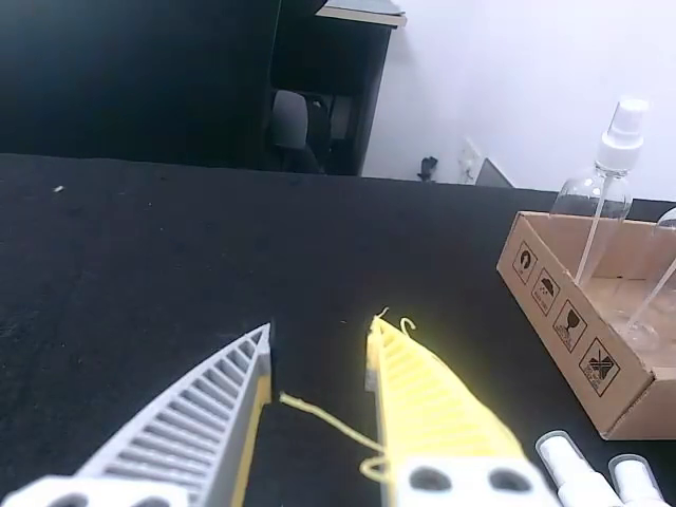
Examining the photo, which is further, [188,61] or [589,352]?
[188,61]

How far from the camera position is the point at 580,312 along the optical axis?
0.868ft

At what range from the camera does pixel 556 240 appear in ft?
1.06

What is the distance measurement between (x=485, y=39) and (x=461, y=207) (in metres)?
0.96

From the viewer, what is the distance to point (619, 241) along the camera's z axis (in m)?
0.35

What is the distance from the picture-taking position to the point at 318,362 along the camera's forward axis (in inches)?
10.39

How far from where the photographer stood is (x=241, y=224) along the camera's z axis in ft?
1.16

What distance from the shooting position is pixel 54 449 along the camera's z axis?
0.685 feet

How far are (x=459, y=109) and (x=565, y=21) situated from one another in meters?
0.42

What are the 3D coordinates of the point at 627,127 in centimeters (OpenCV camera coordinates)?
(17.2, -6.8, 27.4)

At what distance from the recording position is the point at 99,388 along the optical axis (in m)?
0.23

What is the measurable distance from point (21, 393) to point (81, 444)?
4.3 cm

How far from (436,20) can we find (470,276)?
1139 millimetres

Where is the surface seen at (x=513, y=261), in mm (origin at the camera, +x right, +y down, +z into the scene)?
(129, 10, 329)

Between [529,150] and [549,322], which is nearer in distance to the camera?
[549,322]

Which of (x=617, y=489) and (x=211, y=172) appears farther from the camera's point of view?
(x=211, y=172)

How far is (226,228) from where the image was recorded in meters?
0.35

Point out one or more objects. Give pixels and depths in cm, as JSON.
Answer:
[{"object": "spray tops", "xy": [577, 471], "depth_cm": 22.2}, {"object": "box", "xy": [577, 338], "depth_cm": 26.6}]
